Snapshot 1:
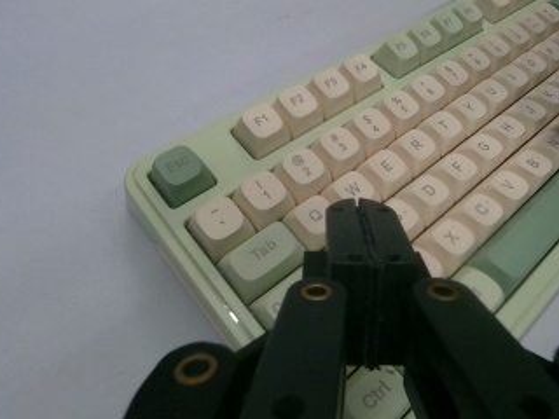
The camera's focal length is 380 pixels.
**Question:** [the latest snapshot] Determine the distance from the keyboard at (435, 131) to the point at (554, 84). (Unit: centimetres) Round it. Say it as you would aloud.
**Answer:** eight centimetres

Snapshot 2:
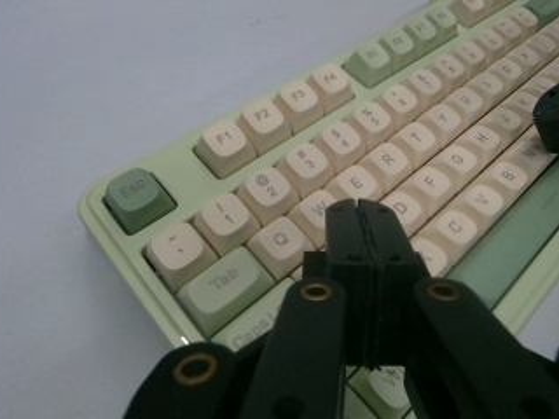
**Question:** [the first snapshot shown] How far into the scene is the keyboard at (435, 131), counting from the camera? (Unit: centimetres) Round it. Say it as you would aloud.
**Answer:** sixteen centimetres

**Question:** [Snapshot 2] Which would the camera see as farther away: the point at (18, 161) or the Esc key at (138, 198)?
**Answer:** the point at (18, 161)

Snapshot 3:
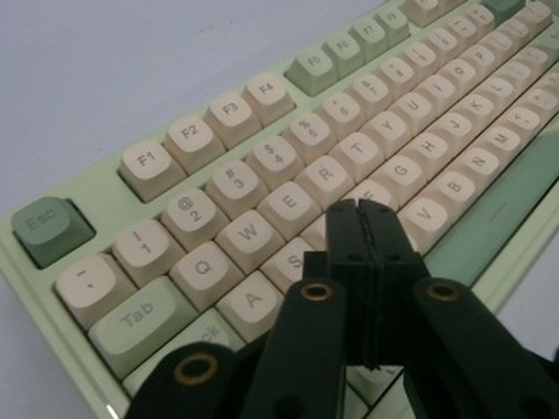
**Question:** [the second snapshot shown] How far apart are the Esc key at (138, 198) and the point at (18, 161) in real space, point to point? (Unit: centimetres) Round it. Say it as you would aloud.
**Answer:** ten centimetres

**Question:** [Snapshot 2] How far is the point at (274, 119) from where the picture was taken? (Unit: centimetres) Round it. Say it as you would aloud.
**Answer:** sixteen centimetres

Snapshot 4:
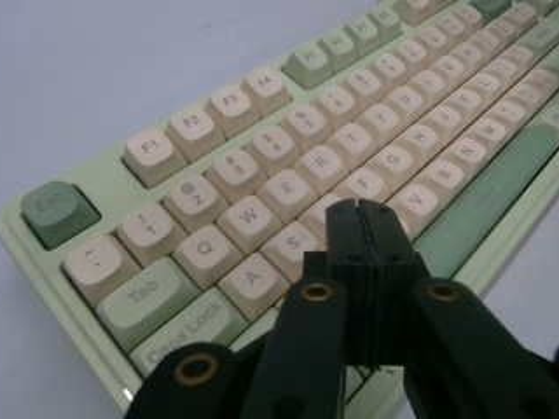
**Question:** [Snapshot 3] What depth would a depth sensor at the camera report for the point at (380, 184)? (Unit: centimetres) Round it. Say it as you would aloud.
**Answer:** fifteen centimetres

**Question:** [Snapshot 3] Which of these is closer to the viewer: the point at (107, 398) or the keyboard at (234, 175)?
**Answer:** the point at (107, 398)

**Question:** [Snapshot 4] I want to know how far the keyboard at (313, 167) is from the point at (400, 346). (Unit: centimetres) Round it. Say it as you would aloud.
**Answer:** nine centimetres

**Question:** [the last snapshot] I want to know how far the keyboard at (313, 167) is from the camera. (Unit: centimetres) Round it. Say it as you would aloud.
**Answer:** fifteen centimetres

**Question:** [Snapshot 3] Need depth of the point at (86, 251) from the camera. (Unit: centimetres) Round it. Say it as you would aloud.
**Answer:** thirteen centimetres

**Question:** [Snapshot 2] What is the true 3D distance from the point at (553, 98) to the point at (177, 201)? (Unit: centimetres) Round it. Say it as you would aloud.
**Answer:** fifteen centimetres

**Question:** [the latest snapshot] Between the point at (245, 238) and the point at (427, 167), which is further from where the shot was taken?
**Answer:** the point at (427, 167)

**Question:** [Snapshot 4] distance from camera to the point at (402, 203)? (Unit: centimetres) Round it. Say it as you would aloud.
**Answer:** fourteen centimetres

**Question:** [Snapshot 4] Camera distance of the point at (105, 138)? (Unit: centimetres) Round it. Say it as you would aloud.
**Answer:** twenty centimetres

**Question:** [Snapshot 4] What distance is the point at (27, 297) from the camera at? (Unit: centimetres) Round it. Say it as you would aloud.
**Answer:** sixteen centimetres

